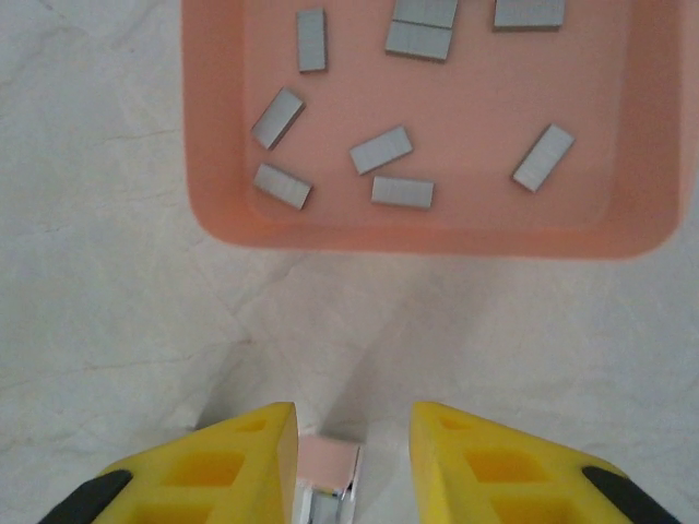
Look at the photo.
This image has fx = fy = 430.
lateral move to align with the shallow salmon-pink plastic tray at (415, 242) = Right by 1.1 in
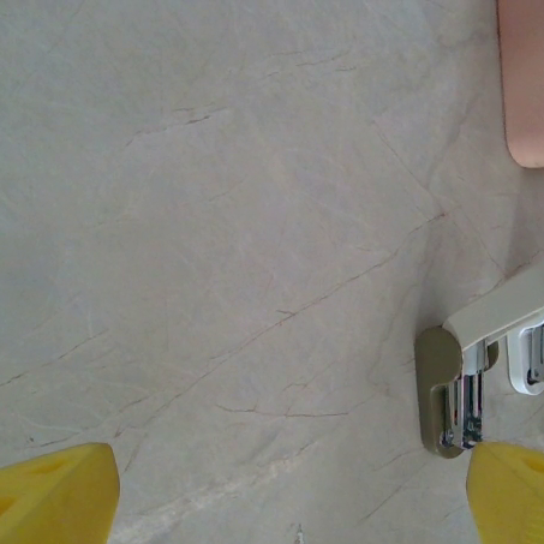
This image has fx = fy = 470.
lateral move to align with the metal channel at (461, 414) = Right by 3.0 in
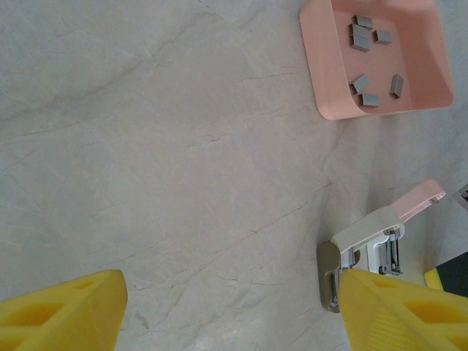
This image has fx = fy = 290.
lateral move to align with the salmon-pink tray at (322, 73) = Right by 3.3 in
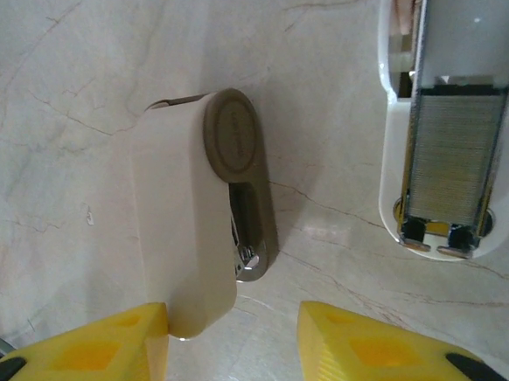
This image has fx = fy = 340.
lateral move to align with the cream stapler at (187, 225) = Left by 0.4 in
